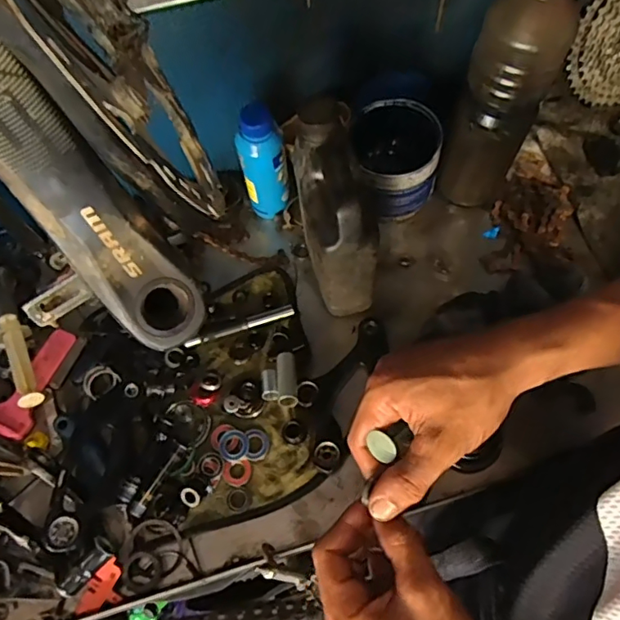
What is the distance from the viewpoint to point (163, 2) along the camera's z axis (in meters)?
0.41

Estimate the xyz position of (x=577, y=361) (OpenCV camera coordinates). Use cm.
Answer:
(17.0, 3.3, 33.3)

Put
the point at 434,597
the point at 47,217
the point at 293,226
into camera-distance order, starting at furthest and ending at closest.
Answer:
the point at 293,226, the point at 434,597, the point at 47,217

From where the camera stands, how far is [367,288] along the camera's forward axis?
0.52m

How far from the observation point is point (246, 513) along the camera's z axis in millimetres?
498

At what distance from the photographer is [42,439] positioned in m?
0.54

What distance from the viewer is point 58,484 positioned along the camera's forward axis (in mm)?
472

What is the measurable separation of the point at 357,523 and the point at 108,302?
8.38 inches

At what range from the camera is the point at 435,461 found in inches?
12.56

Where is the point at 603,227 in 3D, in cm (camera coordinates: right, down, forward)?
(33.4, -9.4, 60.0)

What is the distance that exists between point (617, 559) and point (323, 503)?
0.899ft

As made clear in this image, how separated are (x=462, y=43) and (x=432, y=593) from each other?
52.5cm

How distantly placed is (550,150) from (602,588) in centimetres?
52.2

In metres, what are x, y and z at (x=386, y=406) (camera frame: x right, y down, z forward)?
(0.049, 0.061, 0.335)

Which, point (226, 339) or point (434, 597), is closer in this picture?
point (434, 597)

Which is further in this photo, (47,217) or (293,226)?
(293,226)

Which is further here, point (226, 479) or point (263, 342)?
point (263, 342)

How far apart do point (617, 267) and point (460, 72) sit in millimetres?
277

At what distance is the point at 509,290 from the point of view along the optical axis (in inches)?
21.92

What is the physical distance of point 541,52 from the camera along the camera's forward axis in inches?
16.73

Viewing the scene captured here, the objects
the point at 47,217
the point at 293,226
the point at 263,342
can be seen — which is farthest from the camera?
the point at 293,226

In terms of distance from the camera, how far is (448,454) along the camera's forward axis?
319mm
